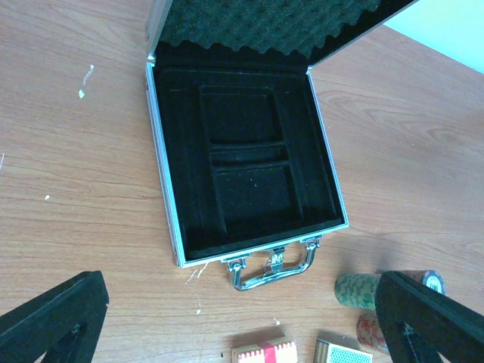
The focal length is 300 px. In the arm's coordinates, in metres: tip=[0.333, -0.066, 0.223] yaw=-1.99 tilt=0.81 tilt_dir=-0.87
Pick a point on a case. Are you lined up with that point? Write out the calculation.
Case: pixel (247, 173)
Where the gripper would land if lowered straight down: (148, 274)
Offset right in the picture ≈ 0.101 m
Offset up in the picture ≈ 0.111 m
Picture right, in the arm's axes = (cos(yaw), sin(yaw)) = (cos(-1.99), sin(-1.99)) = (-0.407, -0.913)
Picture up, in the arm's axes = (-sin(yaw), cos(yaw)) = (0.913, -0.407)
Move = offset right · picture right + offset up · picture up = 0.101 · (-0.407, -0.913) + 0.111 · (0.913, -0.407) = (0.060, -0.137) m
Goal = tip + move = (0.333, -0.066) + (0.060, -0.137) = (0.393, -0.203) m
Length of the move = √(0.060² + (-0.137)²) = 0.150 m
Lined up (within 0.02 m)? 0.150 ≥ 0.02, so no
